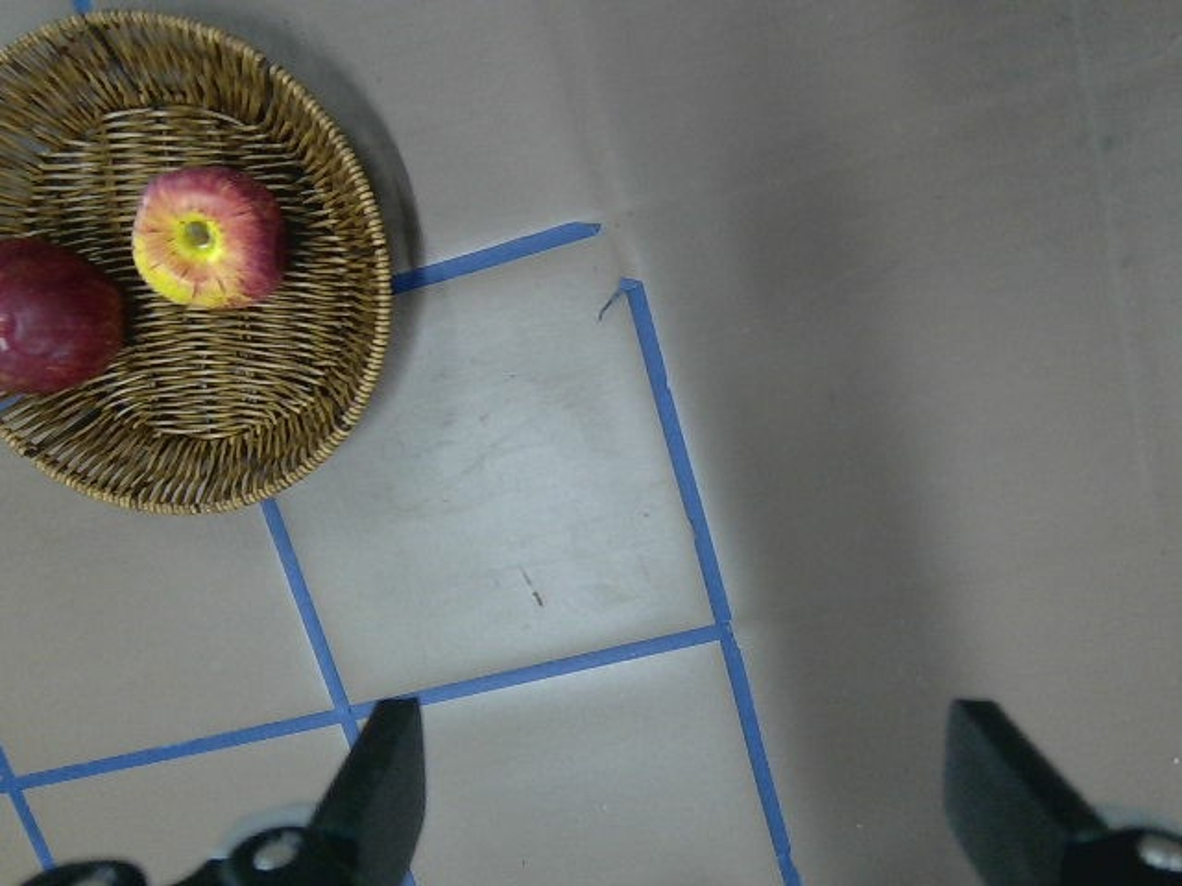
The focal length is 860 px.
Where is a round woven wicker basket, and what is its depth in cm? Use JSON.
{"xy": [218, 407], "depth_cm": 48.2}
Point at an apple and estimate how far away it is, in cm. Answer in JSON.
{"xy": [207, 231], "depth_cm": 40.3}
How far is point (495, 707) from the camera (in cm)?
51.8
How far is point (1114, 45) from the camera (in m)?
0.411
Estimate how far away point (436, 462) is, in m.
0.486
